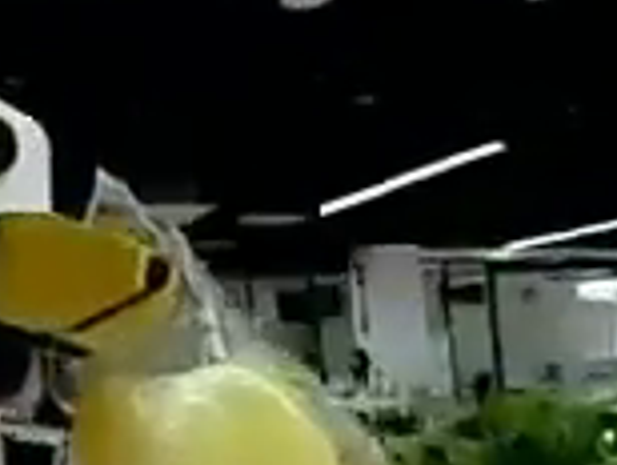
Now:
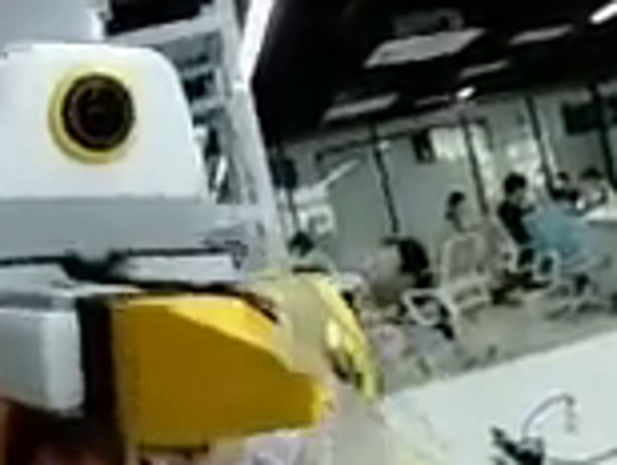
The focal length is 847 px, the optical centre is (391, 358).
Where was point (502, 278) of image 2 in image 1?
hidden
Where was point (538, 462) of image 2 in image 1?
out of view
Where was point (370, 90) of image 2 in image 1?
hidden
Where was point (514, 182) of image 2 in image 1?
hidden
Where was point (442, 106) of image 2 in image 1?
hidden
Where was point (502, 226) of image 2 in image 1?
hidden
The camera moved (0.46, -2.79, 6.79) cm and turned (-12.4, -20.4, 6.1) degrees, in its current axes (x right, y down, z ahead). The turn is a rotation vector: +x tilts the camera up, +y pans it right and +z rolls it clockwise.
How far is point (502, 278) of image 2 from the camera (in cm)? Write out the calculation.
Match in image 1: hidden, so can't triangulate
Depth ≈ 581.5 cm
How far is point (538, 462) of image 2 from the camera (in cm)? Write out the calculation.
Match in image 1: out of view, so can't triangulate
Depth ≈ 118.3 cm
